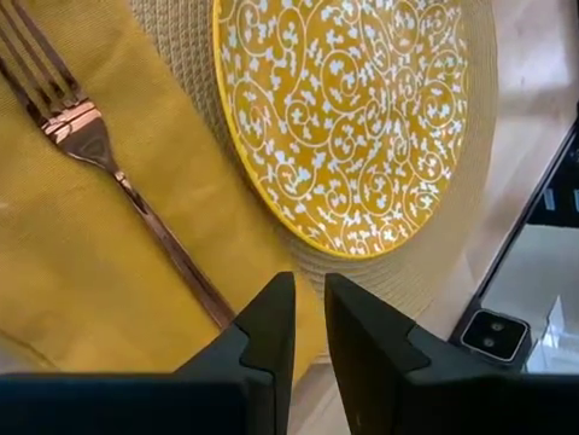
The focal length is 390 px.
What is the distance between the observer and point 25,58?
0.407 ft

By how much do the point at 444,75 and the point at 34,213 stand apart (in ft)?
0.891

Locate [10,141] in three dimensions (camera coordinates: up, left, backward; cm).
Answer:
(2.5, 9.3, -12.4)

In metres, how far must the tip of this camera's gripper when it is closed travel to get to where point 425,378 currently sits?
0.057

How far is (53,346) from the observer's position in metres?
0.143

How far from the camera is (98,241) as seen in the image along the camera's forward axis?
5.85 inches

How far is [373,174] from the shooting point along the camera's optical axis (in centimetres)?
25.1

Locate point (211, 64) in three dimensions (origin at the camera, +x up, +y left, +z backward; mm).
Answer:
(71, 37, -181)

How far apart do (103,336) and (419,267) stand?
0.781ft

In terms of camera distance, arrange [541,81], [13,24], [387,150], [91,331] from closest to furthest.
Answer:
[13,24], [91,331], [387,150], [541,81]

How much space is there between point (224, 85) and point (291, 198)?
0.065 metres

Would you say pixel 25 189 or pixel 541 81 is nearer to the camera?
pixel 25 189

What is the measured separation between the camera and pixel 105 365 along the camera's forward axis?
0.515 feet

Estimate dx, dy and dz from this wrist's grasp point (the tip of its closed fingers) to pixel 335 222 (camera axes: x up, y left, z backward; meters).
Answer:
(0.017, -0.021, -0.114)

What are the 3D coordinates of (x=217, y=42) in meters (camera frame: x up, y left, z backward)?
(0.071, 0.029, -0.157)

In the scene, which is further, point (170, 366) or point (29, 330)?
point (170, 366)

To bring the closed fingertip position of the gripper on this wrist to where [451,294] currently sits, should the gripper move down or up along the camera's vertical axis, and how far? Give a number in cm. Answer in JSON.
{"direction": "down", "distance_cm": 4.8}

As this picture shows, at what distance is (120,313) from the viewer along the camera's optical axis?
0.158 meters

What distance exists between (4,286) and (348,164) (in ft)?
0.588

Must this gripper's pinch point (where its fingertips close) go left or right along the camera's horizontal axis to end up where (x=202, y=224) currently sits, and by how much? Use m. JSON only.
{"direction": "left", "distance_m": 0.044}

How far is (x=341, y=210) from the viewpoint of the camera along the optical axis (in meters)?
0.230

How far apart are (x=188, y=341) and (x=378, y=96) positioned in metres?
0.183

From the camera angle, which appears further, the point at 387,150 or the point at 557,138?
the point at 557,138

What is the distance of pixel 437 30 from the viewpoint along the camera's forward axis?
28.3 cm

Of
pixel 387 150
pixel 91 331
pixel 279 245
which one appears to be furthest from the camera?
pixel 387 150

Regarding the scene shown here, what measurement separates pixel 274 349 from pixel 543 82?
537mm

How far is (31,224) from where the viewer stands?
5.19 inches
